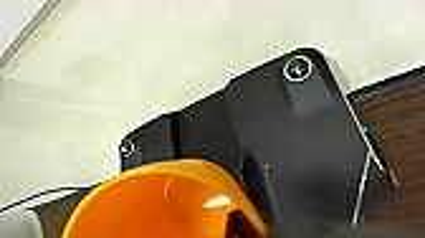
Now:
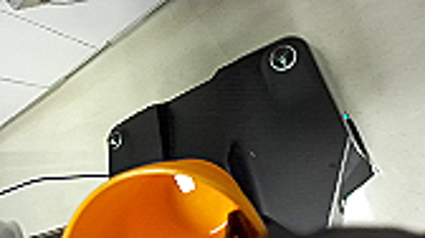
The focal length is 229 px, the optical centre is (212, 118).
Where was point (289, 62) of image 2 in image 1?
[304, 72]
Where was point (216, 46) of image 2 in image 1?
[227, 56]
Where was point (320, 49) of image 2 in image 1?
[333, 58]
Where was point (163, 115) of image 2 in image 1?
[175, 124]
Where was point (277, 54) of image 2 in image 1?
[291, 64]
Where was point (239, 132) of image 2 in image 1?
[253, 144]
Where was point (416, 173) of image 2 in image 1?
out of view
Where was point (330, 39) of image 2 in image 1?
[344, 48]
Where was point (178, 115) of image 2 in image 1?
[191, 124]
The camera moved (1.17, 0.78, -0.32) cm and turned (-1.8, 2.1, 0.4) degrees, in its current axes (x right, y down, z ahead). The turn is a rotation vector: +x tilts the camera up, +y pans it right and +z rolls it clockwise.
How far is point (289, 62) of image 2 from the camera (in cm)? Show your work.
Same point in image 1: (304, 72)
Lens distortion: small
Corrected for the turn = (304, 72) rotated by (1.8, -2.1, -0.4) degrees = (295, 65)
Disparity in x = 295 - 289 = 6 px, too small to triangulate
Depth: about 46.1 cm
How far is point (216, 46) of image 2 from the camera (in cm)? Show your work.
Same point in image 1: (227, 56)
Lens distortion: small
Corrected for the turn = (227, 56) rotated by (1.8, -2.1, -0.4) degrees = (218, 48)
Disparity in x = 218 - 216 = 2 px, too small to triangulate
Depth: about 89.6 cm
